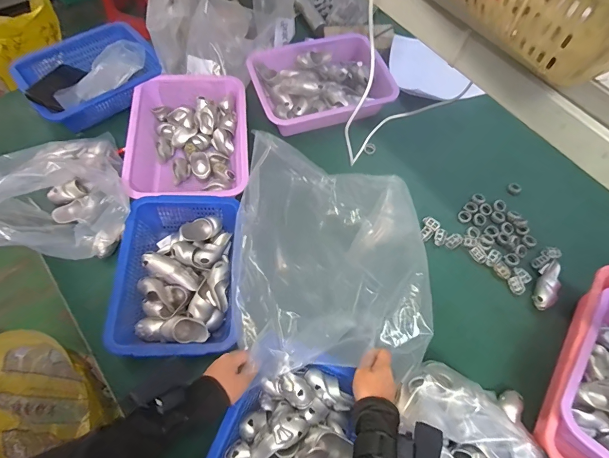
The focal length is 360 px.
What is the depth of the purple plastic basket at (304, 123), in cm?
82.3
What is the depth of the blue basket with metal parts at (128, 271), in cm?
59.6
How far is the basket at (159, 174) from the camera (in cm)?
73.2
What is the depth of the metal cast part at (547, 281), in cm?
68.1
